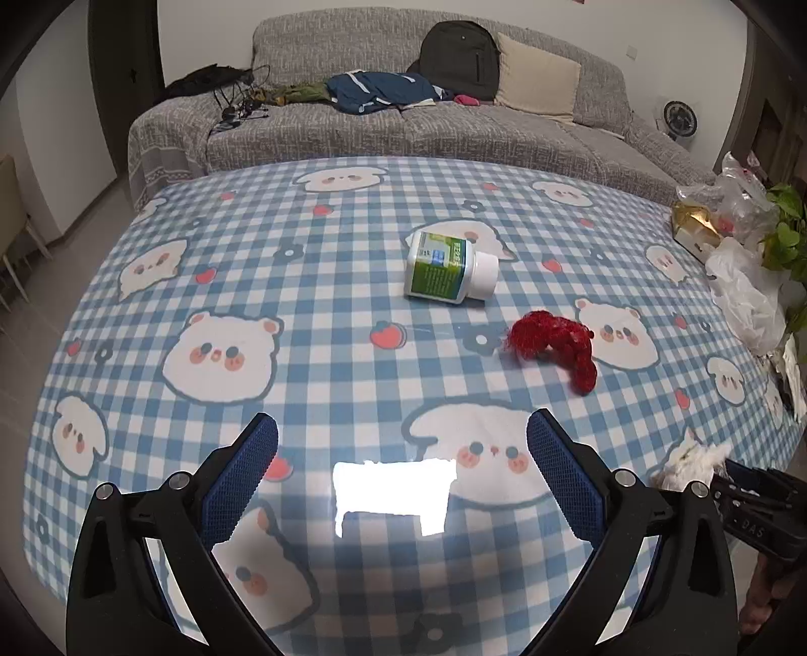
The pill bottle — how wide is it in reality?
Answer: 2.7 inches
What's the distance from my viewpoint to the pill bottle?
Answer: 8.5 inches
